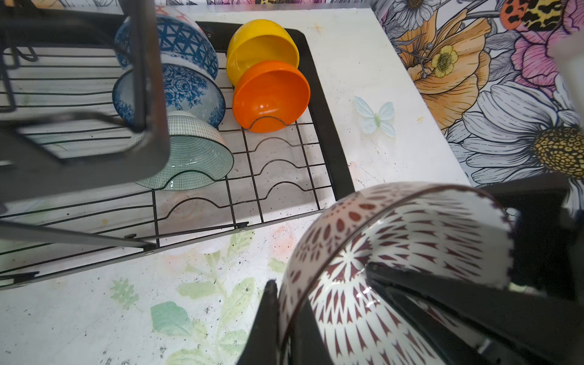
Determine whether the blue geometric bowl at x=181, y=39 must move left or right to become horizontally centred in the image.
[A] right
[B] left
A
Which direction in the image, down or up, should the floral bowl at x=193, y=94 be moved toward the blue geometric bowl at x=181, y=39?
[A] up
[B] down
A
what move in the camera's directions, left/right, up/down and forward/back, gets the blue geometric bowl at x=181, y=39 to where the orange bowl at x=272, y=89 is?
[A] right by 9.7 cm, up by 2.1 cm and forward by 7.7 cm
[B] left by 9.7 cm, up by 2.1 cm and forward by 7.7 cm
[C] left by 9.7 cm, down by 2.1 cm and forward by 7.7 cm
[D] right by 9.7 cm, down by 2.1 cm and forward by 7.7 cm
D
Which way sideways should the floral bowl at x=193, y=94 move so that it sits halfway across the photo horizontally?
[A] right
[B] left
A
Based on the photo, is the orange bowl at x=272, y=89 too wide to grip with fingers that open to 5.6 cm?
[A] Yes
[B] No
A
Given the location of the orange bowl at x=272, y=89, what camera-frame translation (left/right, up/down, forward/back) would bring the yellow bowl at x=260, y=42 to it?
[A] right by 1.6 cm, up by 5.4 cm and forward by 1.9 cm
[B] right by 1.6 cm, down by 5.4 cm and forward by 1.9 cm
B
